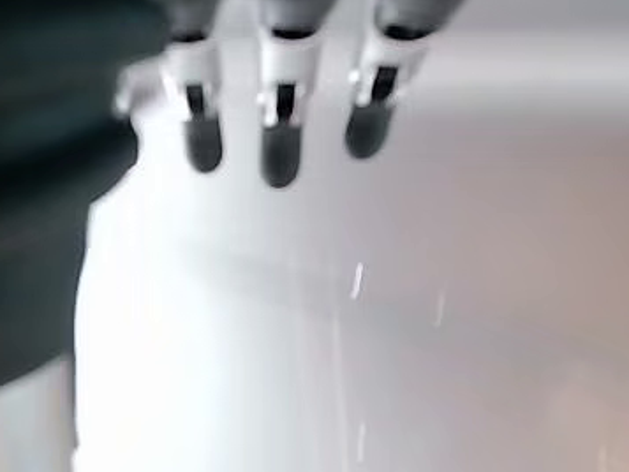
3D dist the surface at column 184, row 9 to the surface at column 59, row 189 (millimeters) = 109
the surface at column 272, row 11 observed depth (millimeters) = 172
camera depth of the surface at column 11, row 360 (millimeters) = 58
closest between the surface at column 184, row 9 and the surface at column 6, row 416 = surface at column 6, row 416
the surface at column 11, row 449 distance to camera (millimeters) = 68
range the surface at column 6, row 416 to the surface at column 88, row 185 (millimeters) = 34
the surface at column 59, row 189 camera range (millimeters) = 54
